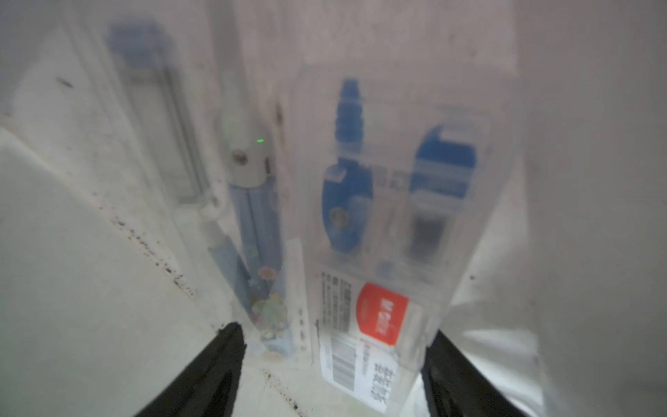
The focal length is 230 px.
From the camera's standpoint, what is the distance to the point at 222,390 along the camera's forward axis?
0.267ft

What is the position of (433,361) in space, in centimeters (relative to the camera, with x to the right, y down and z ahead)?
(3.5, 4.9, 8.2)

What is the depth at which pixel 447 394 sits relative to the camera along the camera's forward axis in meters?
0.078

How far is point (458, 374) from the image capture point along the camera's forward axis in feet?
0.228

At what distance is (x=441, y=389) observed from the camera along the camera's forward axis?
81 mm

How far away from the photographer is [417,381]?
0.551 feet

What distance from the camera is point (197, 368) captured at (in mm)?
69

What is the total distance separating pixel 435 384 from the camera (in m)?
0.084

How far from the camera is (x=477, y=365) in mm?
136
